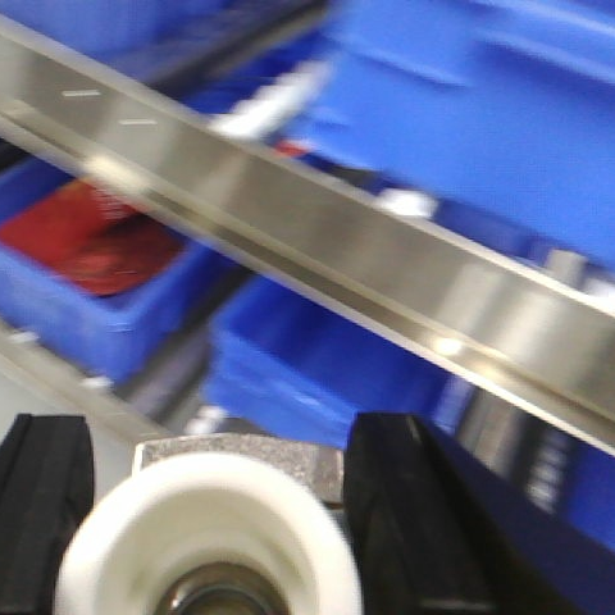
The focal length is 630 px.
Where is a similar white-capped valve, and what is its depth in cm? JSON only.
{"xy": [213, 531], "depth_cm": 10.6}
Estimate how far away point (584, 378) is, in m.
0.404
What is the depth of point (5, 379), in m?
1.194
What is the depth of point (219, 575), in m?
0.105
